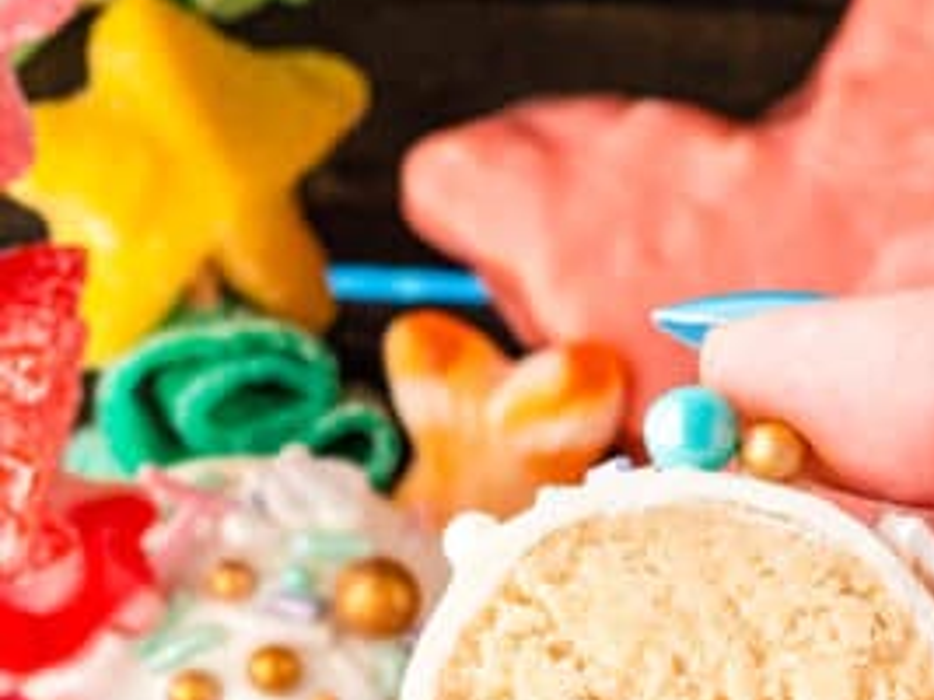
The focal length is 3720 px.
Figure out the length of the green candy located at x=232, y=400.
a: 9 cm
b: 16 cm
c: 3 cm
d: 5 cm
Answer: c
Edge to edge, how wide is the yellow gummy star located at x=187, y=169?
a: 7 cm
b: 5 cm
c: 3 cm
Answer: c
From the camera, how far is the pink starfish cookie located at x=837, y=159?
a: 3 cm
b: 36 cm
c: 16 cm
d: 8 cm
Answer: b
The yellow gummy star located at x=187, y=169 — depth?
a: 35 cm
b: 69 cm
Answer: a
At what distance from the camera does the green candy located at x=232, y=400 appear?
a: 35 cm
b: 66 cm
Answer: a
